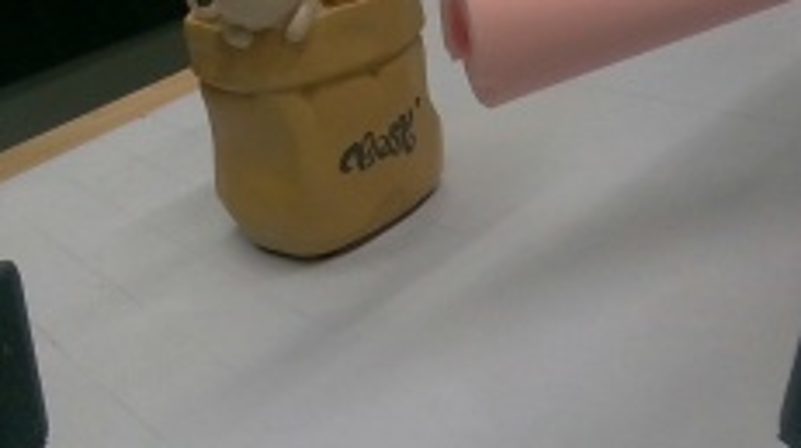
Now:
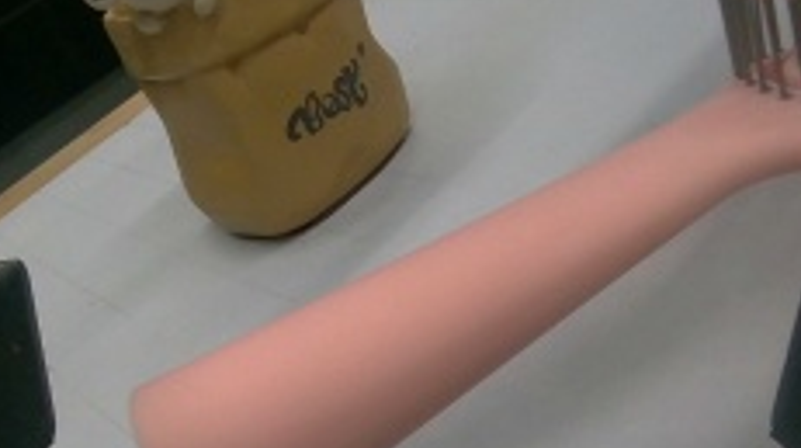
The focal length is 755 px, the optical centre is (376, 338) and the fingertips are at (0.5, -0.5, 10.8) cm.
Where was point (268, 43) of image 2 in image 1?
[342, 79]
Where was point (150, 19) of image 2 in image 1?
[242, 34]
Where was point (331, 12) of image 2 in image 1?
[400, 63]
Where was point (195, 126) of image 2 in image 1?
[253, 140]
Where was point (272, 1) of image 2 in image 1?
[354, 43]
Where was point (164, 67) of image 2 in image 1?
[240, 80]
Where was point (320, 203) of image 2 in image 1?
[352, 234]
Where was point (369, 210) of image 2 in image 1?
[396, 249]
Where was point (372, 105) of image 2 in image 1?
[416, 155]
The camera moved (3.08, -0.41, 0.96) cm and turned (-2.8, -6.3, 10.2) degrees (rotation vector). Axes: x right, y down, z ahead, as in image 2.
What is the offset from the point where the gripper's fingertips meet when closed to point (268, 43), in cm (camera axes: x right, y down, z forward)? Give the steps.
Same point in image 1: (342, 79)
Lens distortion: small
Without the rotation = (342, 79) rotated by (2.8, 6.3, -10.2) degrees = (375, 41)
Shift in x = 375 - 268 = 107 px
Pixels from centre = 375 - 376 = -1 px
Depth = (focal length · move right - pixels from centre · move ahead) / shift = (755 · 3.08 - (-1) · 0.96) / 107 = (2325.4 - (-0.96)) / 107 = 2326.36 / 107 = 21.7 cm
Right of the camera = (x - centre x) · depth / focal length = (268 - 376) · 21.7 / 755 = -3.1 cm
Down from the camera = (y - centre y) · depth / focal length = (43 - 338) · 21.7 / 755 = -8.5 cm
From the fingertips = (right, down, depth) - fingertips = (-3.1, -8.5, 21.7) - (0.5, -0.5, 10.8) = (-3.6, -8.0, 10.9) cm
Between the fingers? no
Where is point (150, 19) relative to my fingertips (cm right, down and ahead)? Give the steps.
Same point in image 1: (242, 34)
Lens distortion: small
Without the rotation = (242, 34) rotated by (2.8, 6.3, -10.2) degrees = (269, 18)
Shift in x = 269 - 150 = 119 px
Pixels from centre = 269 - 376 = -107 px
Depth = (focal length · move right - pixels from centre · move ahead) / shift = (755 · 3.08 - (-107) · 0.96) / 119 = (2325.4 - (-102.72)) / 119 = 2428.12 / 119 = 20.4 cm
Right of the camera = (x - centre x) · depth / focal length = (150 - 376) · 20.4 / 755 = -6.1 cm
Down from the camera = (y - centre y) · depth / focal length = (19 - 338) · 20.4 / 755 = -8.6 cm
From the fingertips = (right, down, depth) - fingertips = (-6.1, -8.6, 20.4) - (0.5, -0.5, 10.8) = (-6.6, -8.1, 9.6) cm
Between the fingers? no
